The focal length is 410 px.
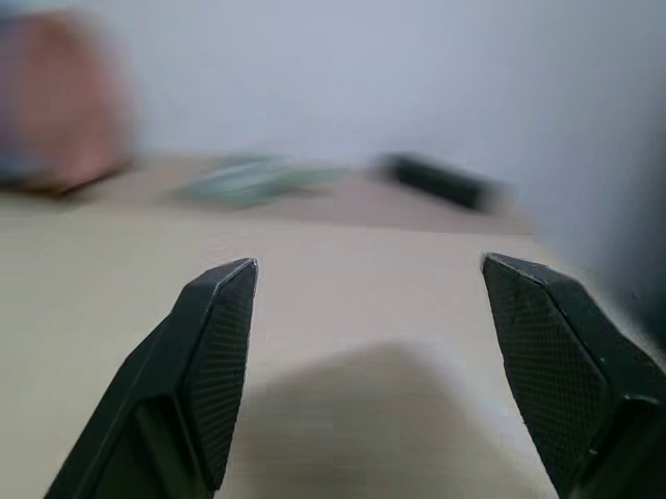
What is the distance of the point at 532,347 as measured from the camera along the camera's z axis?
77 millimetres

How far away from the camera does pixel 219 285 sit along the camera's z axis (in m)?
0.077

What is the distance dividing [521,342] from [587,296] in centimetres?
1.6

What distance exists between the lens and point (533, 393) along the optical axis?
7.6cm

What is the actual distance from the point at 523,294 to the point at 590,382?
0.074 feet

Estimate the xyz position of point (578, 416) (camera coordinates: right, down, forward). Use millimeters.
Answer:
(39, 26, 63)

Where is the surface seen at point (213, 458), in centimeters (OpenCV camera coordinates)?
(-1.9, 3.5, 6.8)

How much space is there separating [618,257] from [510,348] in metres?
0.984

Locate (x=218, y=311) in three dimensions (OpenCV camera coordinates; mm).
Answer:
(-19, 11, 73)

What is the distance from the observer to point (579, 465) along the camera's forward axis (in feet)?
0.208

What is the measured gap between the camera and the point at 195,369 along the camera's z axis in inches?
2.46

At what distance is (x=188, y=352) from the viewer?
0.062m

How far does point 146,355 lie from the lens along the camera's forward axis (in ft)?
0.207

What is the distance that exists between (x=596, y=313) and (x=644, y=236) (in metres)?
1.017

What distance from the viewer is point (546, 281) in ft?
0.251

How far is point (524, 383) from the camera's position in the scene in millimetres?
79

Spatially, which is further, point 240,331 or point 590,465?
point 240,331

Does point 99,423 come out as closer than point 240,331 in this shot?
Yes

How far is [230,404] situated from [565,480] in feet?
0.193

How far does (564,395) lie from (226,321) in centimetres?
6.0
